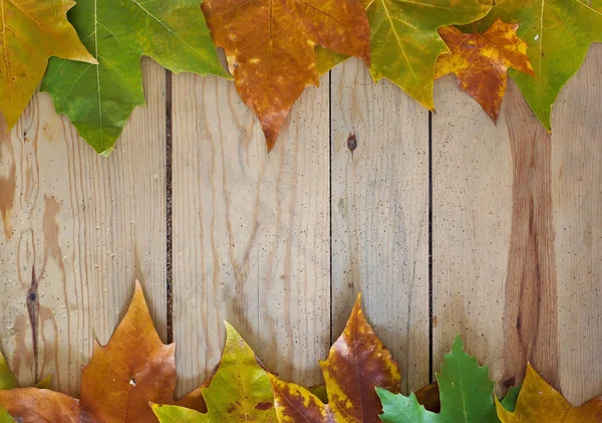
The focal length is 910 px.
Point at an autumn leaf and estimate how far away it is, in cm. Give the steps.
Pixel: (484, 61)
Endpoints: (441, 54), (534, 73)
Size in the image = sqrt((534 - 441)^2 + (73 - 54)^2) = 95 px
Real size: about 8.3 cm
Depth = focal length * real size / size in the image = 910 * 8.3 / 95 = 79.5 cm
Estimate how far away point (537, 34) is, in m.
0.801
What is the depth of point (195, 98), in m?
0.814
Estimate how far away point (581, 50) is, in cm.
80.4
